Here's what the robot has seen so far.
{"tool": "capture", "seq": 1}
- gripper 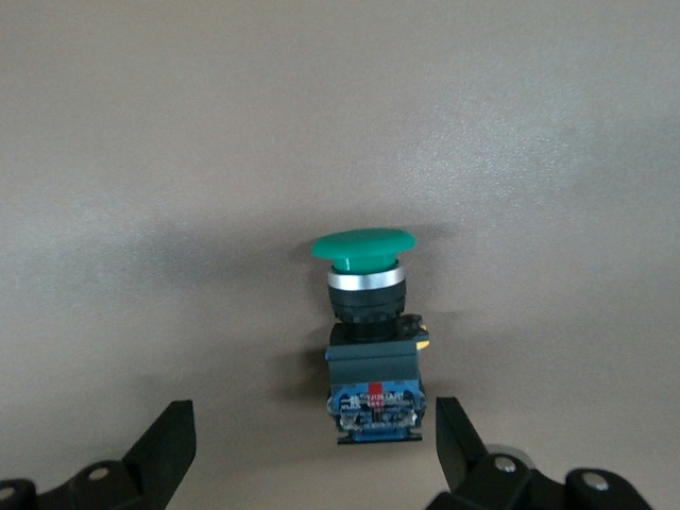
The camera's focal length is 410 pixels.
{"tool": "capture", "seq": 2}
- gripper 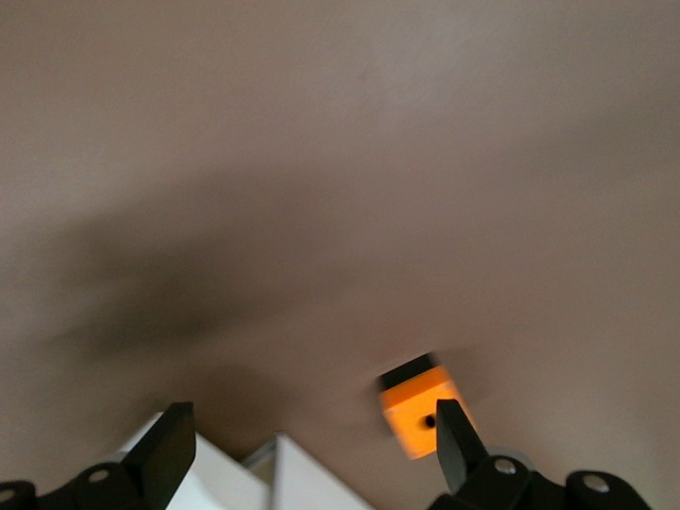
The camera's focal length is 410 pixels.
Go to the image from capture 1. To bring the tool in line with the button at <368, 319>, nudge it right.
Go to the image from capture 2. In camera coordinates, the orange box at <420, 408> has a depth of 0.444 m.
